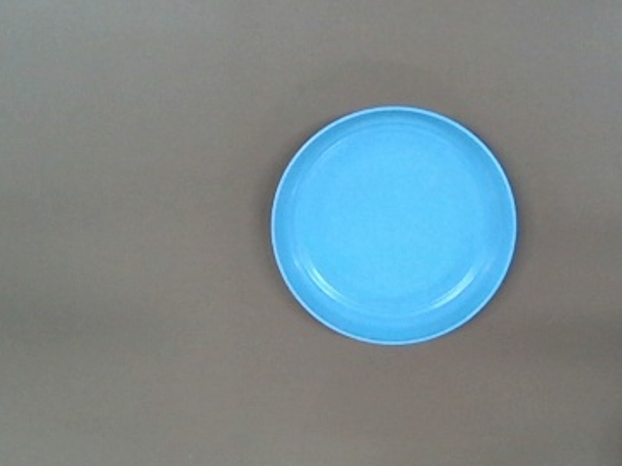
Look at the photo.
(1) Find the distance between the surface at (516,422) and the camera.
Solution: Approx. 59.2 cm.
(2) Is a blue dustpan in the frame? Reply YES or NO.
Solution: NO.
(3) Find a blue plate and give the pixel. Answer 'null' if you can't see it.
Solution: (395,226)
